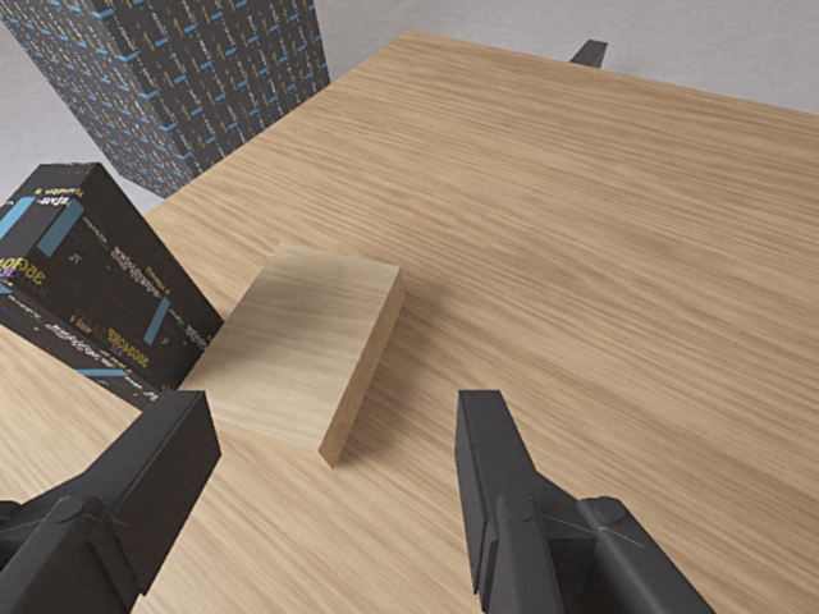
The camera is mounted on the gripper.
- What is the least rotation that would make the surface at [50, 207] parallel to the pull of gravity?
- 90°.
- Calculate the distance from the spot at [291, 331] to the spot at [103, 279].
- 104 mm.
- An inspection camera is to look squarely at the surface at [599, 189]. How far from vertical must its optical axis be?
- 0°.
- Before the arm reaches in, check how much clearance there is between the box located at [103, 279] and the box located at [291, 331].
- 6 mm.
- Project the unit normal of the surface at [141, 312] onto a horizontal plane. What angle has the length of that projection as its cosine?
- 0°.
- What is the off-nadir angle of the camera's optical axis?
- 36°.
